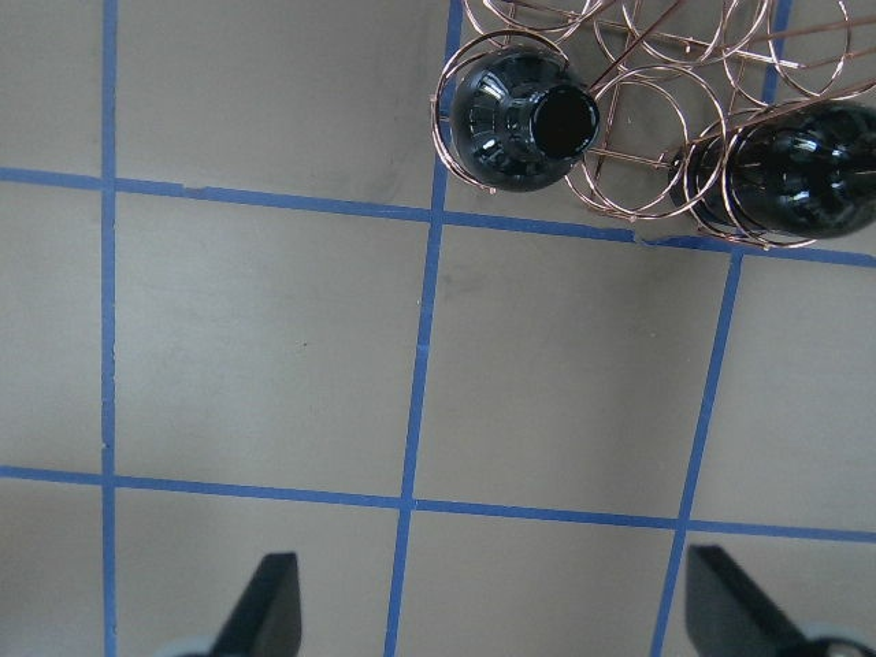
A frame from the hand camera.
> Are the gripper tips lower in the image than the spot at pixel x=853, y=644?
no
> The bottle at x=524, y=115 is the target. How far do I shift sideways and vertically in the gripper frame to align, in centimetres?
1.9 cm to the right, 12.7 cm up
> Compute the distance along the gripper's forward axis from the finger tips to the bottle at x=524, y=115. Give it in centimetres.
8.9 cm
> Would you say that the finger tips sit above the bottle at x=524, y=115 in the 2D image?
no
